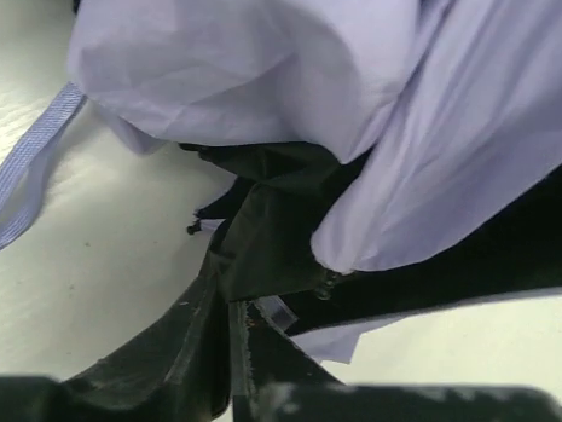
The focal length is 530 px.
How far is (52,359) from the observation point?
0.191 metres

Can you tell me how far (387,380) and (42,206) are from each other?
17.4cm

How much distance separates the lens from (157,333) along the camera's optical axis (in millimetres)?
98

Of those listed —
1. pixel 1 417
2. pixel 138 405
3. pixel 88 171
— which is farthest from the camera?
pixel 88 171

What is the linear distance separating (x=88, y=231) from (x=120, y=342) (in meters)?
0.046

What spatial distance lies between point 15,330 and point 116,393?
0.462 ft

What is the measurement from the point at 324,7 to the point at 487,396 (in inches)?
3.09

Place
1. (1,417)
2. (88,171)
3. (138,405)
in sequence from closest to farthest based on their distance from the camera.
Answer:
(1,417)
(138,405)
(88,171)

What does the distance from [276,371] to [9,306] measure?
144 millimetres

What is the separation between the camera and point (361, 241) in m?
0.109

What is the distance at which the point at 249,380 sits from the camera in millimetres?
77

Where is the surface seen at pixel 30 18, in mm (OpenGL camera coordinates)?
(-92, 71, -188)

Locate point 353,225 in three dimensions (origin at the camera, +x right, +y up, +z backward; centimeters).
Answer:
(1.5, -0.3, -10.9)

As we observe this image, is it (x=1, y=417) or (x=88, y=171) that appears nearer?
(x=1, y=417)

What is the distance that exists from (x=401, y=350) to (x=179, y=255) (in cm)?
12.0

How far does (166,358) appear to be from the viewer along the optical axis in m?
0.086

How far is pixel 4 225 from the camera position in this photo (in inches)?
7.19

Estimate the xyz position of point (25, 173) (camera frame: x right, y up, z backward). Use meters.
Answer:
(-0.093, 0.014, -0.185)

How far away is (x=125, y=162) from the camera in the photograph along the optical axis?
0.663 ft

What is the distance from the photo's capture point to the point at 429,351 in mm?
263

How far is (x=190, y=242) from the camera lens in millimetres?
213

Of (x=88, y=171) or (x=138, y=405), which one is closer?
(x=138, y=405)
